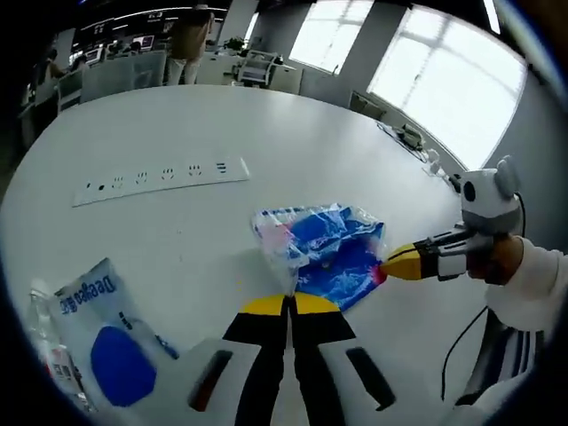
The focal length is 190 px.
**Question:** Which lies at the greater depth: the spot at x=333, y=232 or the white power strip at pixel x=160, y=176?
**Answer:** The white power strip at pixel x=160, y=176

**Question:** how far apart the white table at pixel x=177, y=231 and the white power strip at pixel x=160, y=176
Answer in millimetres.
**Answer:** Around 100 millimetres

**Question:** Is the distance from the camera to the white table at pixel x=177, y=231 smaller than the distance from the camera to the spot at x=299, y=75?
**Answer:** Yes

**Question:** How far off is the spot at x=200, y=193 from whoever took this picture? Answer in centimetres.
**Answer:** Around 22.0 centimetres

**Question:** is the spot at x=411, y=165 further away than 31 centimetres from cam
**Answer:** Yes

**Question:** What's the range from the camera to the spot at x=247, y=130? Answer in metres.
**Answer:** Around 0.371 metres

